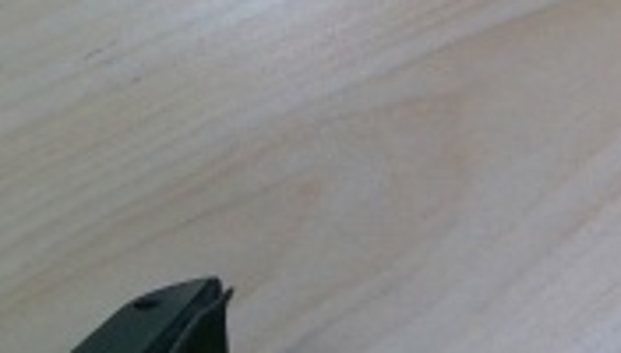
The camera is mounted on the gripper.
Operator: Estimate the real-world distance between the spot at <358, 146> and the spot at <188, 142>. Answer in mm. Number only.
Robot: 30
Operator: Estimate the real-world distance between the spot at <368, 157> and the spot at <382, 90>. Answer in mm. Number only.
Robot: 15
Operator: Estimate the real-world distance between the spot at <495, 90> and the spot at <51, 111>. Answer in mm. Number only.
Robot: 80
Operator: camera to the spot at <51, 111> distance pls
Answer in mm. Number only.
Robot: 149
Operator: How far away does the spot at <188, 142> sit from the point where this was shot? Answer in mm. Number only.
Robot: 140
Operator: How far away from the viewer does the spot at <453, 153> sit? Answer in mm. Number only.
Robot: 131
Operator: How far is the spot at <382, 90> from where the picture was taken? Answer in mm. Number only.
Robot: 141
Operator: depth of the spot at <358, 146>
Answer in mm. Number only.
Robot: 135
